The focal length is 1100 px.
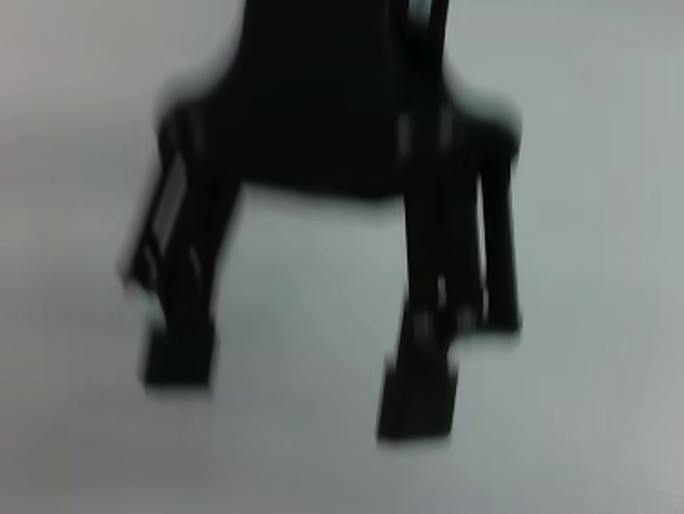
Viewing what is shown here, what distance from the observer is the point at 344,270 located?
0.40 m

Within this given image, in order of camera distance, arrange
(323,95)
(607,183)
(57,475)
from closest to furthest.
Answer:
1. (323,95)
2. (57,475)
3. (607,183)

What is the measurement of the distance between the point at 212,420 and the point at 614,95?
0.715 ft

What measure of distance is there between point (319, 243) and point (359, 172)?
0.19 m

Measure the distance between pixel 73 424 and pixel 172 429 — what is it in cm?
3.2

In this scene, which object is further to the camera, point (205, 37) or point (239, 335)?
point (205, 37)

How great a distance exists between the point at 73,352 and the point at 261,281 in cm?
6.9

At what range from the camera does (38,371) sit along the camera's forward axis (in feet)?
1.20

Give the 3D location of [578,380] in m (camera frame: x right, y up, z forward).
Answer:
(0.079, -0.041, 0.369)

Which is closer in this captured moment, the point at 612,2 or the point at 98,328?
the point at 98,328

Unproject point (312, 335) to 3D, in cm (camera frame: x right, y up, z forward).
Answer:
(-1.0, -2.7, 37.7)

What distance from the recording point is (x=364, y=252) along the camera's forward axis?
400 mm

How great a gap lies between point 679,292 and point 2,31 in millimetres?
293

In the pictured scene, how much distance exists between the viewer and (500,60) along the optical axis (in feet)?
1.53

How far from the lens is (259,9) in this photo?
0.21 meters

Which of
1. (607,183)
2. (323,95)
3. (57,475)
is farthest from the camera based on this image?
(607,183)

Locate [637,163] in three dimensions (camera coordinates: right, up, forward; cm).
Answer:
(11.5, 3.6, 43.1)

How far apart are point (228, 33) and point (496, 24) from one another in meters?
0.12

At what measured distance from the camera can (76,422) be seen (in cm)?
35.3

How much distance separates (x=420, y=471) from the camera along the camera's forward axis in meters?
0.35

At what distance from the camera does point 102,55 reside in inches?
18.09

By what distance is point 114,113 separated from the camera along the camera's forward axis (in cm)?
43.9
